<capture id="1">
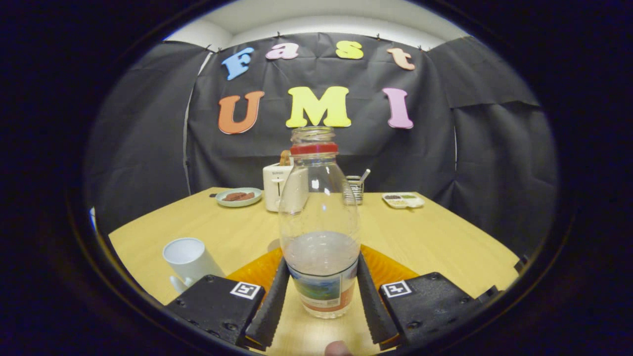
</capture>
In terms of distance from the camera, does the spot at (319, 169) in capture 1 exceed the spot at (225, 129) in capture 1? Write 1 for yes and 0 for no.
0
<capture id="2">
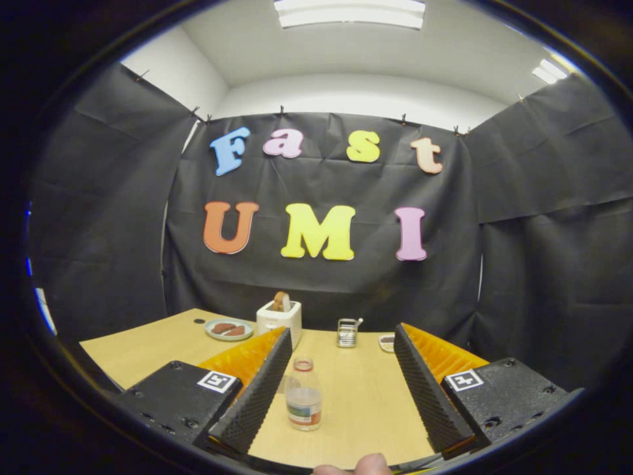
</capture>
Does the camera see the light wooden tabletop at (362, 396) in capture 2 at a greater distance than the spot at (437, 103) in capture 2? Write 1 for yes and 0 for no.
0
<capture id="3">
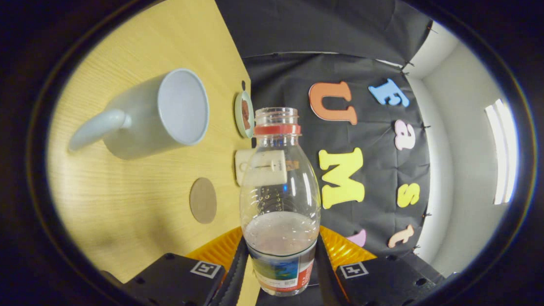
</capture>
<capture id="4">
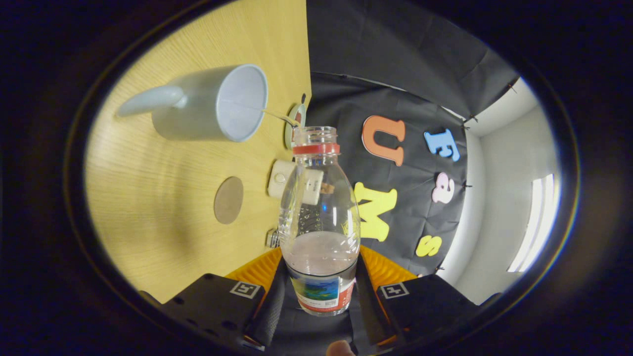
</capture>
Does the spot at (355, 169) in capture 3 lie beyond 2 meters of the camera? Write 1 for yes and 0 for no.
0
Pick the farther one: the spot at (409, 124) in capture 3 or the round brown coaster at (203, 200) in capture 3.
The spot at (409, 124) in capture 3.
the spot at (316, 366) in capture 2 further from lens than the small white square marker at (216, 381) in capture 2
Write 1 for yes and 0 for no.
1
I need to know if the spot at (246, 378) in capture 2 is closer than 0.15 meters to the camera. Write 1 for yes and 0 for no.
1
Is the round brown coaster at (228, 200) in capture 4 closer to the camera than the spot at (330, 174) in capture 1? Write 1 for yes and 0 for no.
0
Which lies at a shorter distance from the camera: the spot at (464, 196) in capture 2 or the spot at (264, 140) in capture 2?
The spot at (464, 196) in capture 2.
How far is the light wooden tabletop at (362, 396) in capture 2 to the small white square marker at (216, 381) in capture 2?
About 0.524 meters.
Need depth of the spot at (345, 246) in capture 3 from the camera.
About 0.086 meters.
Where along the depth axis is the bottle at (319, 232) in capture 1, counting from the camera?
About 0.096 meters.
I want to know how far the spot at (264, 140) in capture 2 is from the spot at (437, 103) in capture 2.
About 1.383 meters.
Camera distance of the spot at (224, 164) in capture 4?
About 0.277 meters.
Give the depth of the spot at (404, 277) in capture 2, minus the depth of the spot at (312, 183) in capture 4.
0.846 meters.
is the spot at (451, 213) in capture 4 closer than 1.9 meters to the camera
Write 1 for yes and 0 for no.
1
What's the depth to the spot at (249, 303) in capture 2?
About 0.985 meters.
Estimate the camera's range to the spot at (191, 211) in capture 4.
About 0.187 meters.
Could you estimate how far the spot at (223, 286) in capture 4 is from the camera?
About 0.060 meters.
